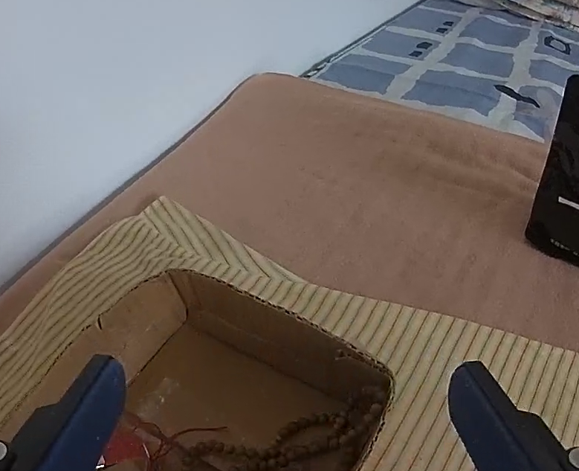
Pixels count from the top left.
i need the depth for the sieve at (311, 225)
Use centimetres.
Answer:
I can't find the sieve in this picture.
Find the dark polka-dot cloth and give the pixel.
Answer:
I can't find the dark polka-dot cloth in this picture.
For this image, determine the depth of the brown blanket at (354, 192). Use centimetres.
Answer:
42.9 cm.
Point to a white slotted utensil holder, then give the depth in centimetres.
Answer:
I can't see the white slotted utensil holder here.
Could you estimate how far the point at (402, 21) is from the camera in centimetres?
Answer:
84.9 cm from the camera.
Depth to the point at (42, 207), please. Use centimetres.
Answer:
Around 40.6 cm.
